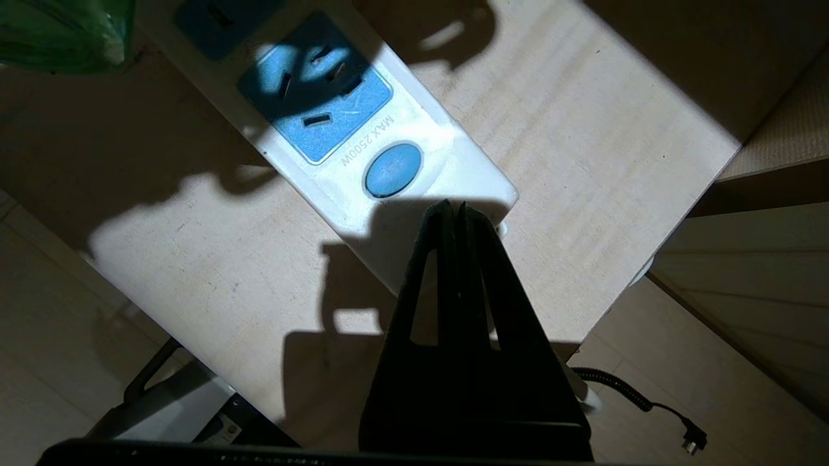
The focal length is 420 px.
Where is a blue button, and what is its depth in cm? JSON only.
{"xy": [392, 169], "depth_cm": 14.0}
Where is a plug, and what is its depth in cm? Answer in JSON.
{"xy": [694, 435], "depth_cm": 96.2}
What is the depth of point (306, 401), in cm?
16.9
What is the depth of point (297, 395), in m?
0.169
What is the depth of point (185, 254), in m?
0.169
